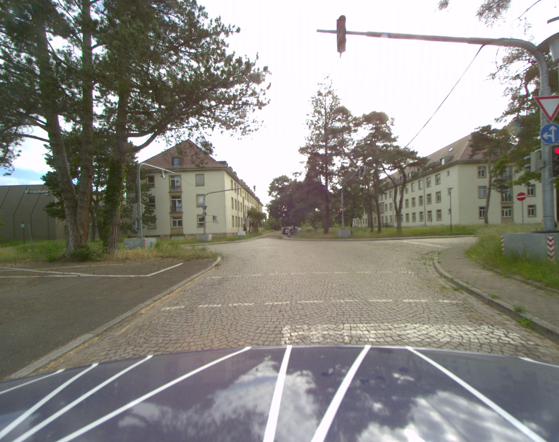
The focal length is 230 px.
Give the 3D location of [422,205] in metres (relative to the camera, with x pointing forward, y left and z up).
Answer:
(49.85, -31.54, 3.35)

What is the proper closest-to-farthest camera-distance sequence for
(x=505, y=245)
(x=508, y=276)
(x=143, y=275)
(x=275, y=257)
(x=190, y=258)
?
(x=508, y=276)
(x=505, y=245)
(x=143, y=275)
(x=190, y=258)
(x=275, y=257)

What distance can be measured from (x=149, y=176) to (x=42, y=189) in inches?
697

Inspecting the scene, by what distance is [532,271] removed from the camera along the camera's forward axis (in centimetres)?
542

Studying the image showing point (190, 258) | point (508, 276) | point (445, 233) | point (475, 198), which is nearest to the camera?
point (508, 276)

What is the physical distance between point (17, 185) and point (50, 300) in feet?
172

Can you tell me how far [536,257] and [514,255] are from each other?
570 millimetres

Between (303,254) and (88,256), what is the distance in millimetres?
10851

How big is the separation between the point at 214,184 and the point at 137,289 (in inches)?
1367

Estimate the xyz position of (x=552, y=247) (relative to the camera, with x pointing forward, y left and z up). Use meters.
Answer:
(5.52, -6.90, -0.65)

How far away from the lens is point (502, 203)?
38325 millimetres

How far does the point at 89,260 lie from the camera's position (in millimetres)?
11637

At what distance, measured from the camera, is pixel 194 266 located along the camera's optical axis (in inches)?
410

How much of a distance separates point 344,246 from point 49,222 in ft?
162

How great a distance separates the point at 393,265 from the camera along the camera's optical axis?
9302 mm

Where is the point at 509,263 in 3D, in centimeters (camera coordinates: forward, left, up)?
(637, -666, -122)

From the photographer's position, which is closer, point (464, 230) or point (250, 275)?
point (250, 275)

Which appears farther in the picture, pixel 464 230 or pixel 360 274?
pixel 464 230

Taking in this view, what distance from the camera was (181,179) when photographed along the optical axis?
148ft

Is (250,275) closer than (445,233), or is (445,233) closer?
(250,275)

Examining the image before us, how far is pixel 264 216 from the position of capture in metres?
58.9

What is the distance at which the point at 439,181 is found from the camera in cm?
4398

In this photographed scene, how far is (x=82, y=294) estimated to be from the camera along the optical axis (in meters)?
6.45
